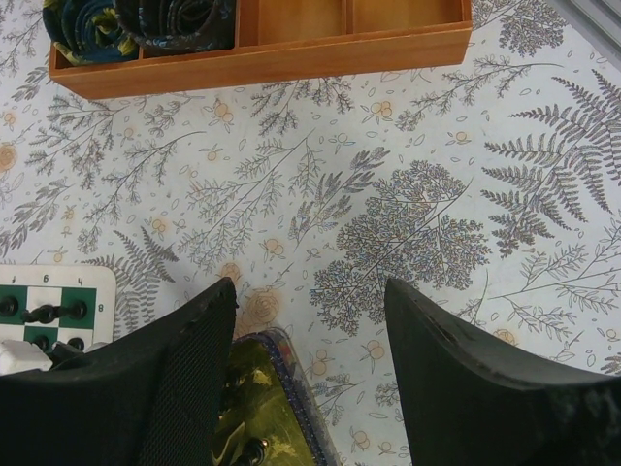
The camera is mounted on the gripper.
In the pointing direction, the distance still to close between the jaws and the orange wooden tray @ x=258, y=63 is 24 cm.
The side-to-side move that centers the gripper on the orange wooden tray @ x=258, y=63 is 4 cm left.
